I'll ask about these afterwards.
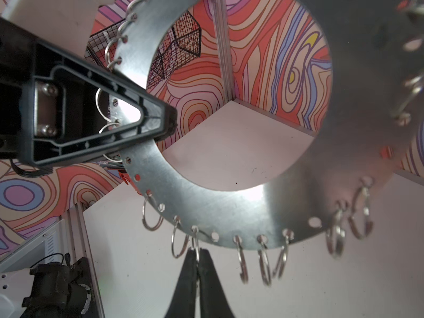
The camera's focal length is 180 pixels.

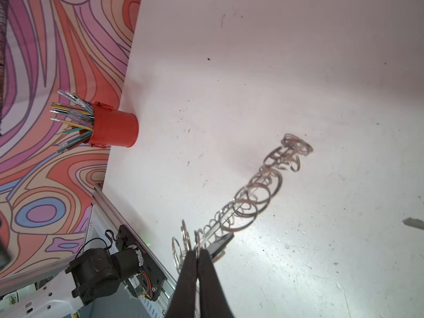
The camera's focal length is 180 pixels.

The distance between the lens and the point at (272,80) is 28.9 cm.
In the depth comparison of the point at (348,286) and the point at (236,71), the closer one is the point at (348,286).
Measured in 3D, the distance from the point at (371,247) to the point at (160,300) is 40.8 cm.
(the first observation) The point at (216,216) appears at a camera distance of 9.2 cm.
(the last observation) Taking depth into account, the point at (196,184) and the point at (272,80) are 21.9 cm apart.
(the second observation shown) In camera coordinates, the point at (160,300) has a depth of 40.1 cm.
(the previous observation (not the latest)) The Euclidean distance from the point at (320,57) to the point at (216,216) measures 55.7 cm.
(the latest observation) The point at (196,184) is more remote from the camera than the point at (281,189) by 8.4 cm.
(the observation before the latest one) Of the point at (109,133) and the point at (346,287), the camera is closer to the point at (109,133).
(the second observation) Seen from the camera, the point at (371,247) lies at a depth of 22.4 cm.
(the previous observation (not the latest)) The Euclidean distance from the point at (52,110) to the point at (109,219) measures 52.8 cm.
